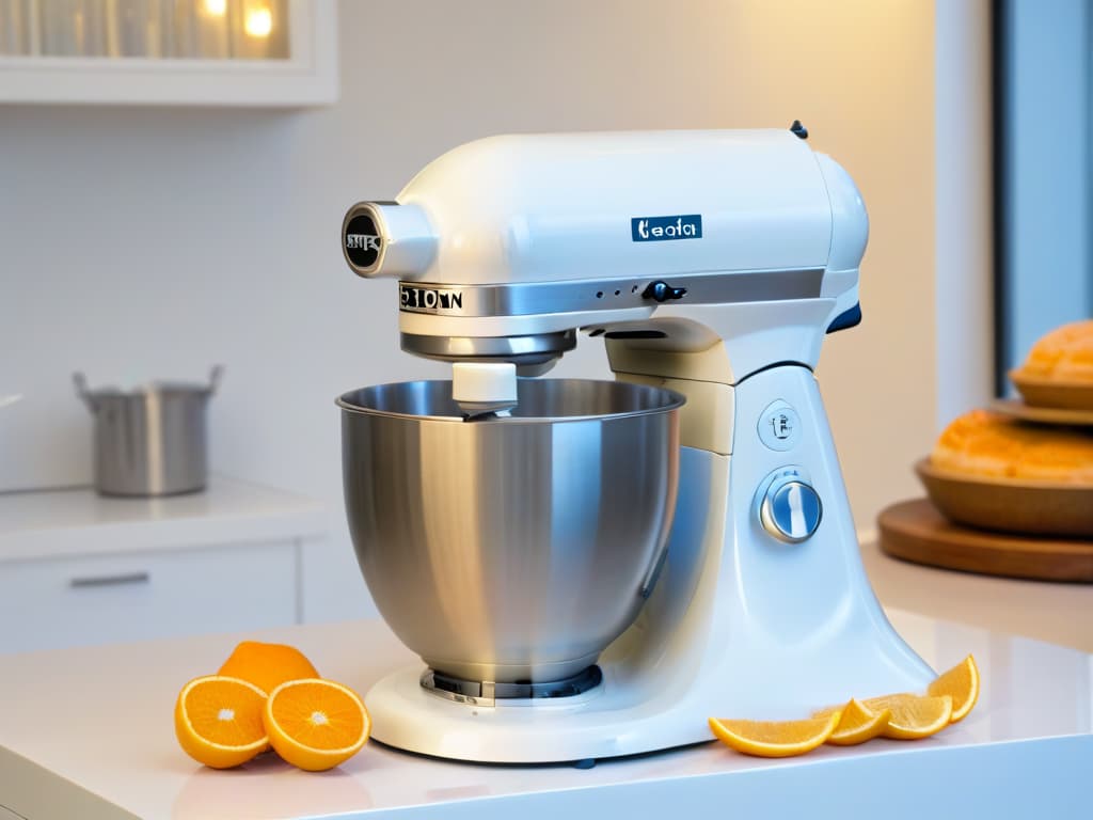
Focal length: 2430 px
Based on this photo, what's the distance between the orange slice seen at (775,735) and the round dial on mixer seen at (790,508) in metres? ~0.15 metres
Find the depth of the orange slice seen at (775,735). In metres, please. Maybe 1.39 metres.
From the camera, how far is the polished metallic accent seen at (622,290) in metres? I'd estimate 1.40 metres.
Tell me the distance from the viewpoint to the point at (482,388). In metres, please. Roughly 1.35 metres.
